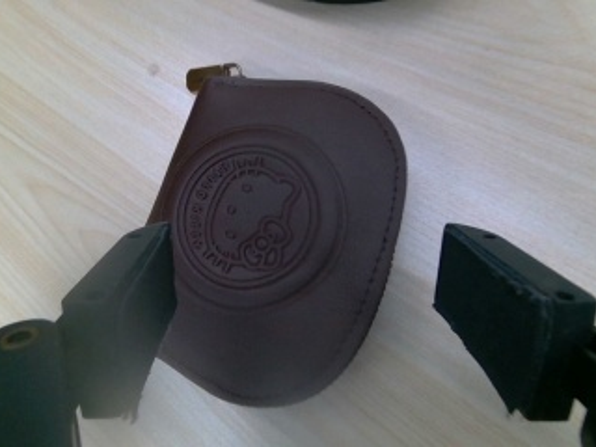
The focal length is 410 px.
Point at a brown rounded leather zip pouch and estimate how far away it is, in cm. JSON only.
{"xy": [280, 202], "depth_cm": 13.1}
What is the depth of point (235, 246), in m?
0.13
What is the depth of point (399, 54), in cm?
15.5
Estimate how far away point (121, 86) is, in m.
0.19
